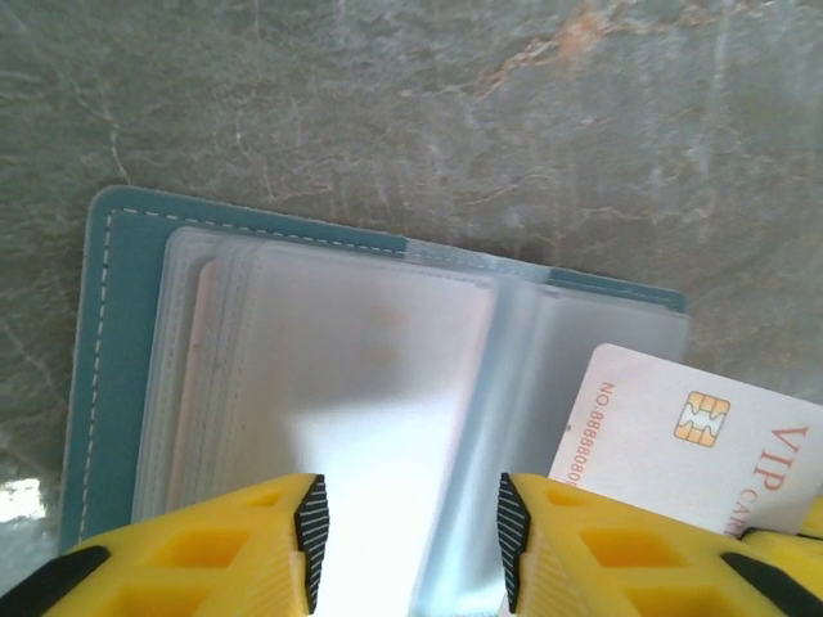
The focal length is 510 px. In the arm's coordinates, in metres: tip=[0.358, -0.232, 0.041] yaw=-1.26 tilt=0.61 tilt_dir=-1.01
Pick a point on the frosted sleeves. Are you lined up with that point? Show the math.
Frosted sleeves: at (360, 347)
Where the gripper would land if it went straight down: (363, 449)
Gap right in the picture ≈ 0.001 m
Gap up in the picture ≈ 0.023 m
Picture right, in the arm's axes = (cos(yaw), sin(yaw)) = (cos(-1.26), sin(-1.26)) = (0.306, -0.952)
Picture up, in the arm's axes = (-sin(yaw), cos(yaw)) = (0.952, 0.306)
Move = gap right × picture right + gap up × picture up = 0.001 × (0.306, -0.952) + 0.023 × (0.952, 0.306) = (0.022, 0.006) m
Goal = tip + move = (0.358, -0.232) + (0.022, 0.006) = (0.380, -0.226) m
Distance to move = √(0.022² + 0.006²) = 0.023 m
Lined up (within 0.02 m)? 0.023 ≥ 0.02, so no
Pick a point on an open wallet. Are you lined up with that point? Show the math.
Open wallet: at (121, 334)
Where the gripper would land if it went straight down: (363, 449)
Gap right in the picture ≈ -0.040 m
Gap up in the picture ≈ 0.032 m
Picture right, in the arm's axes = (cos(yaw), sin(yaw)) = (cos(-1.26), sin(-1.26)) = (0.306, -0.952)
Picture up, in the arm's axes = (-sin(yaw), cos(yaw)) = (0.952, 0.306)
Move = gap right × picture right + gap up × picture up = -0.040 × (0.306, -0.952) + 0.032 × (0.952, 0.306) = (0.018, 0.048) m
Goal = tip + move = (0.358, -0.232) + (0.018, 0.048) = (0.376, -0.184) m
Distance to move = √(0.018² + 0.048²) = 0.051 m
Lined up (within 0.02 m)? 0.051 ≥ 0.02, so no
